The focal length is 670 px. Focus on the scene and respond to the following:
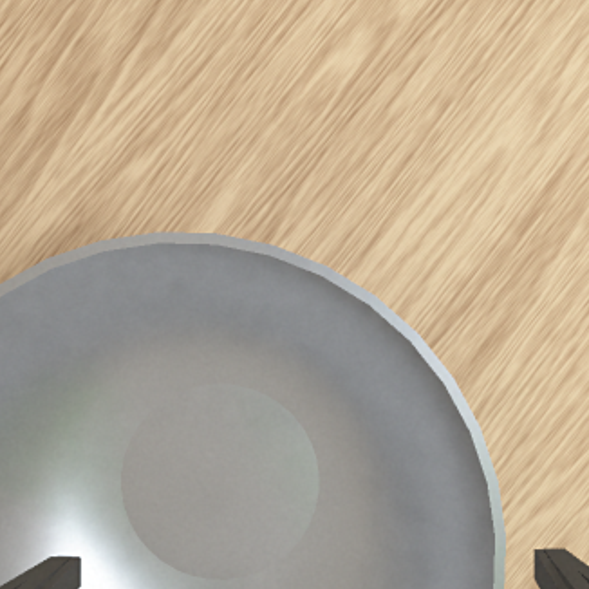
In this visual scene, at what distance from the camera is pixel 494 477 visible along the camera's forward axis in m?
0.180

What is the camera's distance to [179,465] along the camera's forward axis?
0.247 m

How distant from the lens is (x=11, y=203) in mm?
249

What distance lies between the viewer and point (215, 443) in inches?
9.68

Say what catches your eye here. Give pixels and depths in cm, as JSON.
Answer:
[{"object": "bowl", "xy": [194, 514], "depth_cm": 24.8}]

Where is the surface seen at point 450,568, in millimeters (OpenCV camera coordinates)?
(49, 86, 209)

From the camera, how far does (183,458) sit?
24.7cm

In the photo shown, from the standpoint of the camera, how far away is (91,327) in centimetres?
22.6

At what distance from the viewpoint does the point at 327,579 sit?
24.2 centimetres

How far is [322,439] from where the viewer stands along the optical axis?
242 millimetres

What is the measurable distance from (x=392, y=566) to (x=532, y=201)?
0.137 metres

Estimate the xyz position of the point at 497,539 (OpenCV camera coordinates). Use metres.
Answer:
(0.056, 0.067, 0.182)
